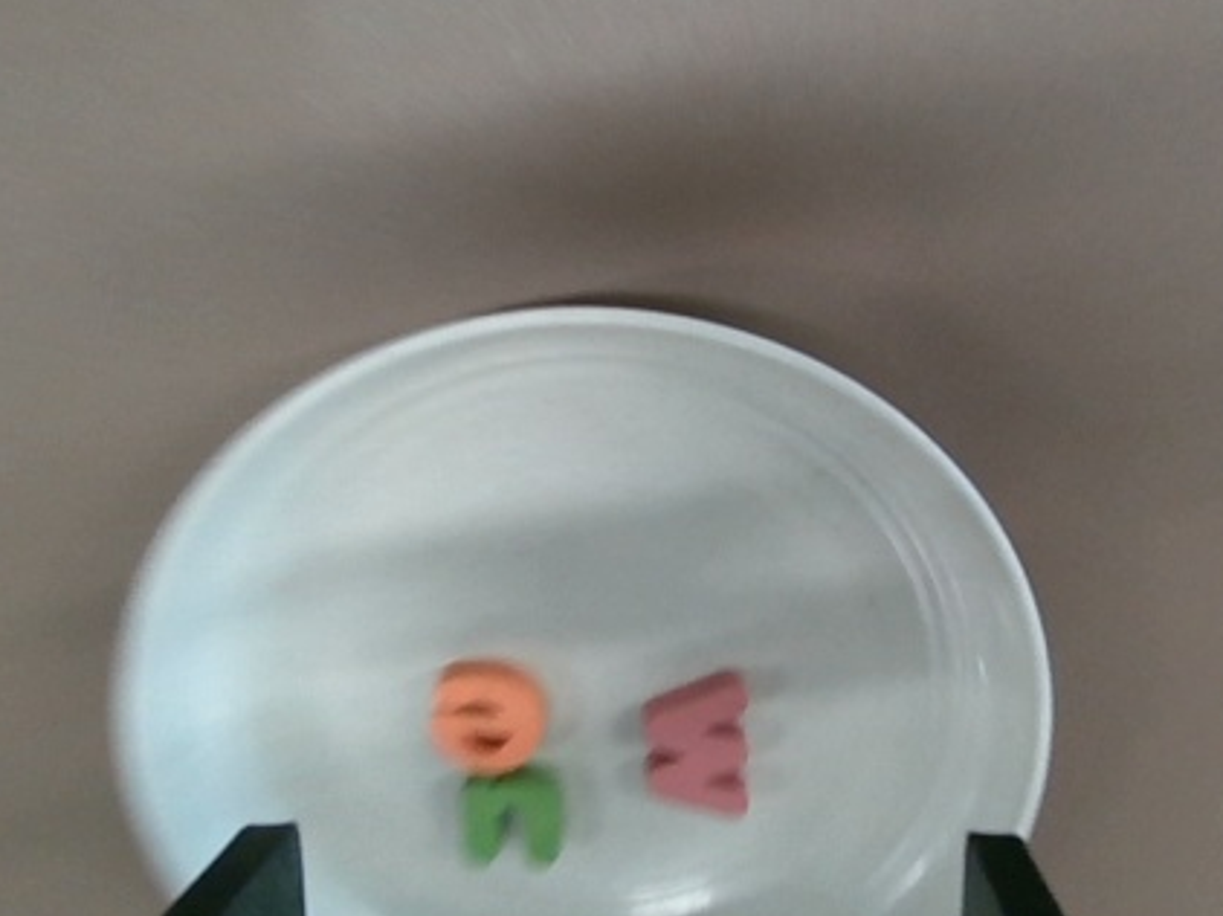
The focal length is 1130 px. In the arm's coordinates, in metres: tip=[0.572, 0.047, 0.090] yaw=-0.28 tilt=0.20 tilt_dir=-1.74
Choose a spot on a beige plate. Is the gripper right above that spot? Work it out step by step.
Beige plate: pixel (592, 473)
Where the gripper would land: (655, 587)
Gap right in the picture ≈ -0.012 m
Gap up in the picture ≈ 0.028 m
Picture right, in the arm's axes = (cos(yaw), sin(yaw)) = (cos(-0.28), sin(-0.28)) = (0.961, -0.276)
Picture up, in the arm's axes = (-sin(yaw), cos(yaw)) = (0.276, 0.961)
Move = gap right · picture right + gap up · picture up = -0.012 · (0.961, -0.276) + 0.028 · (0.276, 0.961) = (-0.004, 0.030) m
Goal = tip + move = (0.572, 0.047) + (-0.004, 0.030) = (0.568, 0.077) m
Distance to move = √((-0.004)² + 0.030²) = 0.030 m
Lined up (within 0.02 m)? 0.030 ≥ 0.02, so no
